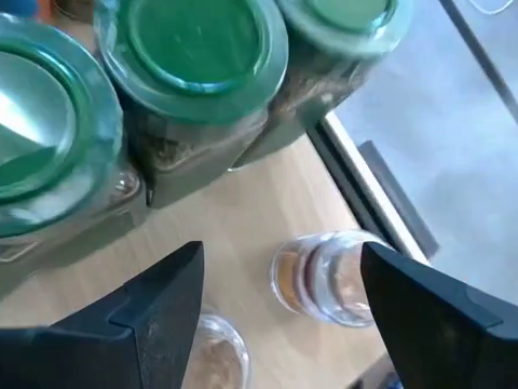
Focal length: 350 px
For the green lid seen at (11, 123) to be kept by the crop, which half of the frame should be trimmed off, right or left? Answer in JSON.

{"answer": "right"}

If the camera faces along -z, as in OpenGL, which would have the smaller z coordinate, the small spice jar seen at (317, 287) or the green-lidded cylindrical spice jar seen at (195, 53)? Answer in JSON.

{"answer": "the small spice jar"}

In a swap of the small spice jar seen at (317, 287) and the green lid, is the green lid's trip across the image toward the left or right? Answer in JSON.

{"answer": "right"}

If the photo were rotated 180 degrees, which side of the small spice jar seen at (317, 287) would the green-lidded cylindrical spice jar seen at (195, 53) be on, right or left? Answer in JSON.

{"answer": "right"}

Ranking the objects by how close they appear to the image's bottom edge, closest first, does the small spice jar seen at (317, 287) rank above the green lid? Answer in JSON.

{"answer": "yes"}

